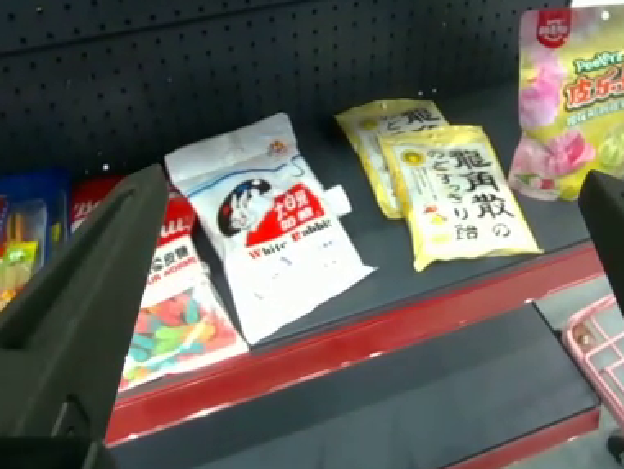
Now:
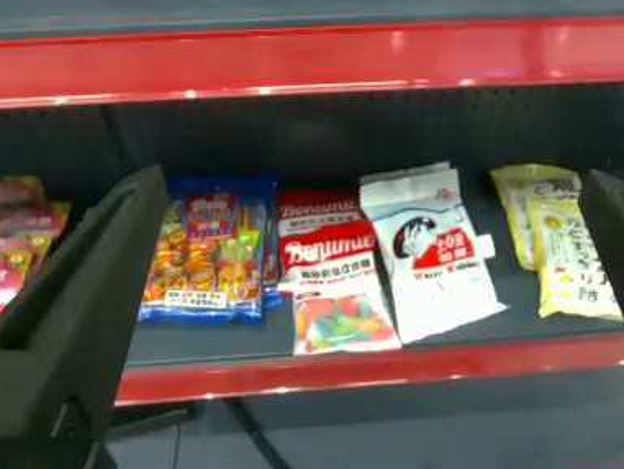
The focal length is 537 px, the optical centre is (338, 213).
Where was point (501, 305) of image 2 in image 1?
[368, 268]
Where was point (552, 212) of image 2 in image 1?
[410, 146]
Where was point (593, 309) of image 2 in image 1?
[476, 248]
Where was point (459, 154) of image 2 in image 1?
[292, 102]
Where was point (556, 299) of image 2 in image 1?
[430, 246]
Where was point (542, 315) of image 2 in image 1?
[419, 269]
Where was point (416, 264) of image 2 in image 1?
[251, 240]
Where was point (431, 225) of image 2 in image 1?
[264, 187]
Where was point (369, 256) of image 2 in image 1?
[186, 242]
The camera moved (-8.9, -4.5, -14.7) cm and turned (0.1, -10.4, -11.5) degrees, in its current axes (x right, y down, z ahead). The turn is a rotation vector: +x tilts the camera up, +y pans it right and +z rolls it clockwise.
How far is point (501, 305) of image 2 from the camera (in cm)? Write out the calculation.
Match in image 1: (368, 268)
Lens distortion: small
With the camera's turn undone = (368, 268) rotated by (-0.1, 10.4, 11.5) degrees = (455, 285)
Shift in x = 455 − 501 = -46 px
Pixels from centre = 455 − 338 = 117 px
Depth = (focal length × move right − pixels from centre × move ahead) / shift = (537 × (-8.9) − 117 × (-14.7)) / (-46) = (-4779.3 − (-1719.9)) / (-46) = -3059.4 / (-46) = 66.5 cm
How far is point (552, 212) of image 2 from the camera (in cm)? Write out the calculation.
Match in image 1: (410, 146)
Lens distortion: small
With the camera's turn undone = (410, 146) rotated by (-0.1, 10.4, 11.5) degrees = (525, 170)
Shift in y = 170 − 212 = -42 px
Pixels from centre = 170 − 213 = -43 px
Depth = (focal length × move down − pixels from centre × move ahead) / shift = (537 × (-4.5) − (-43) × (-14.7)) / (-42) = (-2416.5 − 632.1) / (-42) = -3048.6 / (-42) = 72.6 cm
